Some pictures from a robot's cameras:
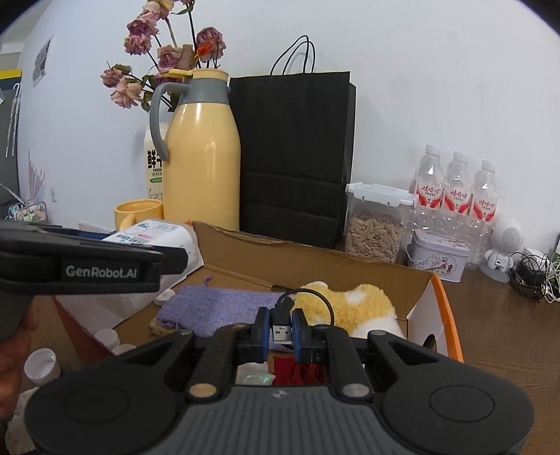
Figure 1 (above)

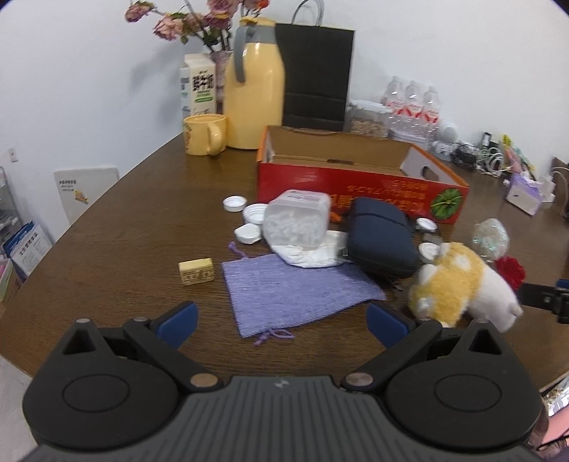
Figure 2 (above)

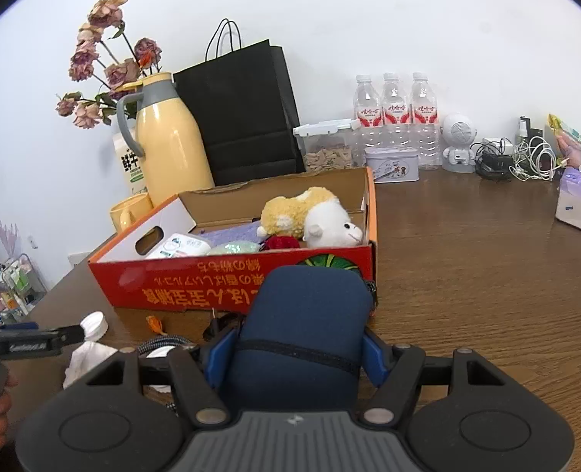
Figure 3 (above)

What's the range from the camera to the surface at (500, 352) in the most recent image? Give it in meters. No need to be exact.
around 0.16 m
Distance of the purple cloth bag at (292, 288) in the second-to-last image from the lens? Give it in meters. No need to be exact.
around 0.24 m
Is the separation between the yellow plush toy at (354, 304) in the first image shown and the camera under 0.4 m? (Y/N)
Y
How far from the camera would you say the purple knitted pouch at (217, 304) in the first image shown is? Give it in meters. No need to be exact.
around 0.28 m
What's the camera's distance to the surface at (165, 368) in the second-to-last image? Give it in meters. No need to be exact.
around 0.06 m
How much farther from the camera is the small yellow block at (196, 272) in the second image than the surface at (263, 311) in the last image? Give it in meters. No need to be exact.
0.12 m
